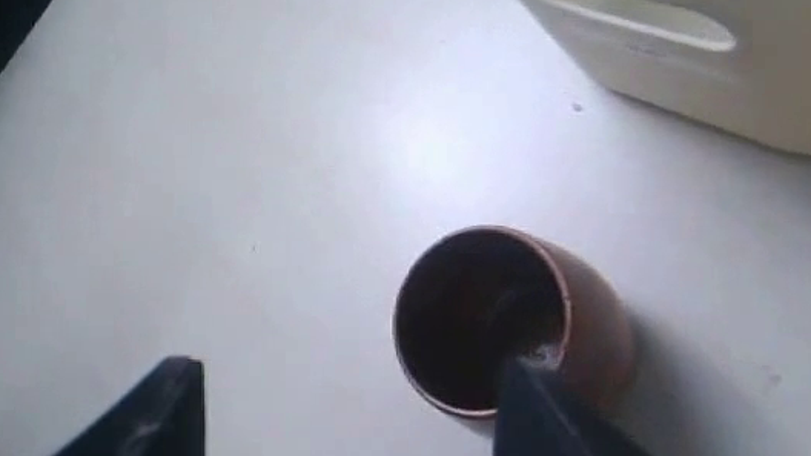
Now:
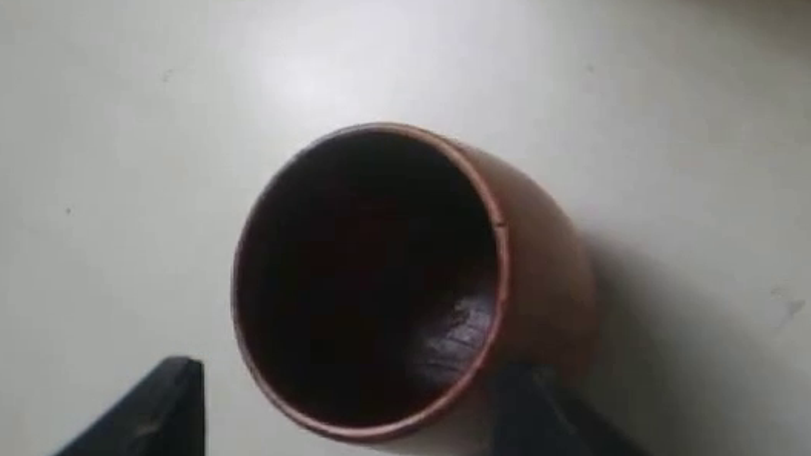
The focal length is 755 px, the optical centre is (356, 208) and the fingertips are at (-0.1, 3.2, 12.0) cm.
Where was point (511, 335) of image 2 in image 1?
[568, 366]
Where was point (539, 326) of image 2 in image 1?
[588, 365]
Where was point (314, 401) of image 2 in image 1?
[439, 391]
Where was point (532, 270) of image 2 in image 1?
[586, 331]
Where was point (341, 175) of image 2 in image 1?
[467, 255]
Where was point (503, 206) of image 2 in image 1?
[570, 287]
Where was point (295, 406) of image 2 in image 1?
[428, 392]
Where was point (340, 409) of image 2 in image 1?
[453, 398]
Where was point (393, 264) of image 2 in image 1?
[494, 317]
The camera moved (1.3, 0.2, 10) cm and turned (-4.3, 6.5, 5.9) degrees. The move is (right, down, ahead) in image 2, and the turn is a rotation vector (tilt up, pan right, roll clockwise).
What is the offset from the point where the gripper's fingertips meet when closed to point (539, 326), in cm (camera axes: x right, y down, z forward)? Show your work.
In image 1: (588, 365)
Lens distortion: small
Corrected for the turn = (588, 365) rotated by (4.3, -6.5, -5.9) degrees = (506, 284)
Disparity in y = 284 - 326 = -42 px
Pixels from centre = 284 - 208 = 76 px
Depth = (focal length * move down - pixels from centre * move ahead) / disparity = (755 * 0.2 - 76 * 10) / (-42) = (151 - 760) / (-42) = -609 / (-42) = 14.5 cm
Right of the camera = (x - centre x) * depth / focal length = (539 - 356) * 14.5 / 755 = 3.5 cm
Down from the camera = (y - centre y) * depth / focal length = (326 - 208) * 14.5 / 755 = 2.3 cm
From the fingertips = (right, down, depth) - fingertips = (3.5, 2.3, 14.5) - (-0.1, 3.2, 12.0) = (3.6, -0.9, 2.5) cm
If I closed now, would that point be between the fingertips? no
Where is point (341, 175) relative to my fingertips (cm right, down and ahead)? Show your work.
In image 1: (467, 255)
Lens distortion: small
Corrected for the turn = (467, 255) rotated by (4.3, -6.5, -5.9) degrees = (382, 191)
Disparity in x = 382 - 341 = 41 px
Pixels from centre = 382 - 356 = 26 px
Depth = (focal length * move right - pixels from centre * move ahead) / disparity = (755 * 1.3 - 26 * 10) / 41 = (981.5 - 260) / 41 = 721.5 / 41 = 17.6 cm
Right of the camera = (x - centre x) * depth / focal length = (341 - 356) * 17.6 / 755 = -0.3 cm
Down from the camera = (y - centre y) * depth / focal length = (175 - 208) * 17.6 / 755 = -0.8 cm
From the fingertips = (right, down, depth) - fingertips = (-0.3, -0.8, 17.6) - (-0.1, 3.2, 12.0) = (-0.2, -4.0, 5.6) cm
If I closed now, would that point be between the fingertips? no
